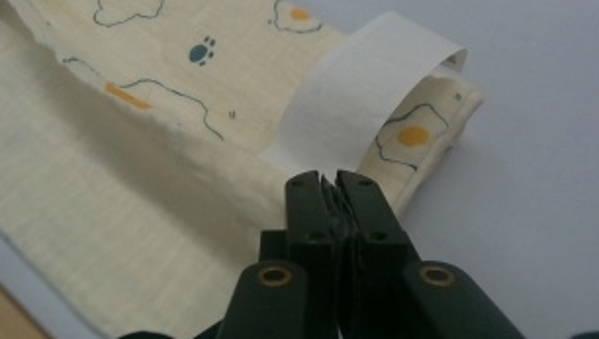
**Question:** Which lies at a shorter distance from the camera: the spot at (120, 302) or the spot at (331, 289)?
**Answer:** the spot at (331, 289)

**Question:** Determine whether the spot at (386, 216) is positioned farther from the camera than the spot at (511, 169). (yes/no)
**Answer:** no

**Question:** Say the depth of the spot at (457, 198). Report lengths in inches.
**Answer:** 6.4 inches

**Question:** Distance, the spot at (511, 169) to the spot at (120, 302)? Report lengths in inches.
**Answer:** 6.2 inches

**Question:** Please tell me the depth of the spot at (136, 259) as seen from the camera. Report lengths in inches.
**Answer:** 6.5 inches

